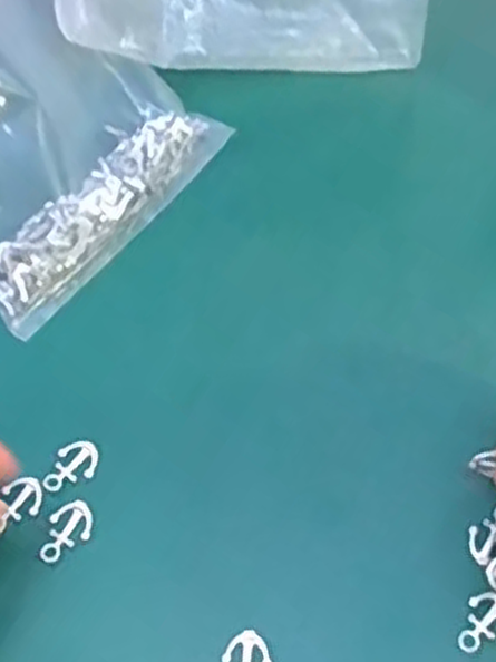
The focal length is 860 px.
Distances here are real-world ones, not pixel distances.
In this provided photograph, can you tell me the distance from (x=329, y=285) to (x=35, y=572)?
0.18 m

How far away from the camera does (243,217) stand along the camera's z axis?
1.342 ft

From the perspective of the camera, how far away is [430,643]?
31.1 cm

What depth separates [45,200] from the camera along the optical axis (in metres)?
0.39

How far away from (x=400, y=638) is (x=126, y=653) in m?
0.10

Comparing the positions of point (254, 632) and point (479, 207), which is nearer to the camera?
point (254, 632)

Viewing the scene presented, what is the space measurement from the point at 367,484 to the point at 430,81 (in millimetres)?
226

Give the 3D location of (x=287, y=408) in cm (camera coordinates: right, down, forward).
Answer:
(1.6, 3.2, 36.3)

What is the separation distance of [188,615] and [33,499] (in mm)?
74

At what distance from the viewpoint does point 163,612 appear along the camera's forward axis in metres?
0.32

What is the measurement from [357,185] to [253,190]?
0.170 feet

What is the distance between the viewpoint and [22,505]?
0.33m

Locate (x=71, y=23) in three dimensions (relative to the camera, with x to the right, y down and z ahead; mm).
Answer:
(-82, -142, 392)

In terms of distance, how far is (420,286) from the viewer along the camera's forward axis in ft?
1.30

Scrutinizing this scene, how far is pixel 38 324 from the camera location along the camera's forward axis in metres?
0.38

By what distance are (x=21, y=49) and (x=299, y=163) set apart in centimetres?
14.2

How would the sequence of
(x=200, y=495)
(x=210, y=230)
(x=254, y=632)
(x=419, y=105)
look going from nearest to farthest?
1. (x=254, y=632)
2. (x=200, y=495)
3. (x=210, y=230)
4. (x=419, y=105)

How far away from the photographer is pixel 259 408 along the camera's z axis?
36.3cm

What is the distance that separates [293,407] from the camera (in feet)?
1.20

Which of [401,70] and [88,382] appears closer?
[88,382]

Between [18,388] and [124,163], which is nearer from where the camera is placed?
[18,388]

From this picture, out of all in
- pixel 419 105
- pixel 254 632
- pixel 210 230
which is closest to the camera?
pixel 254 632

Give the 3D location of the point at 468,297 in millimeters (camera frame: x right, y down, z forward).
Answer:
(100, -16, 391)
